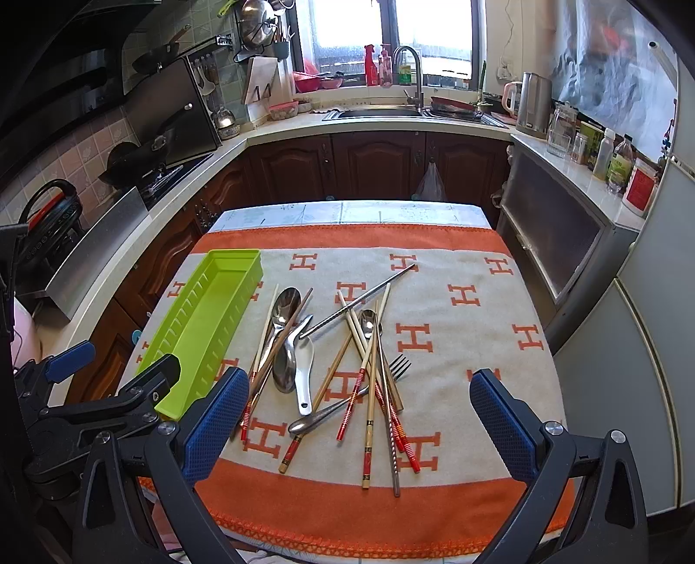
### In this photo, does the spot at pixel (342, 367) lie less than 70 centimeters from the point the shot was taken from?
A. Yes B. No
A

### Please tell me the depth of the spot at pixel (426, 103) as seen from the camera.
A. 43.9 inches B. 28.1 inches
A

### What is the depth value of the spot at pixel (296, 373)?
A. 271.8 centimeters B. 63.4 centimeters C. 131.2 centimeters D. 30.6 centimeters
D

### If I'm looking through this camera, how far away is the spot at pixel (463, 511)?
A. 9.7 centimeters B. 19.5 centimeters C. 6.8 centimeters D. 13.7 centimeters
B

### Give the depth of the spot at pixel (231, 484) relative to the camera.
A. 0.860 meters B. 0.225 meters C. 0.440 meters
B

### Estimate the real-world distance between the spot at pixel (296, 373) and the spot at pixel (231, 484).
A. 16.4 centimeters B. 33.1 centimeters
A

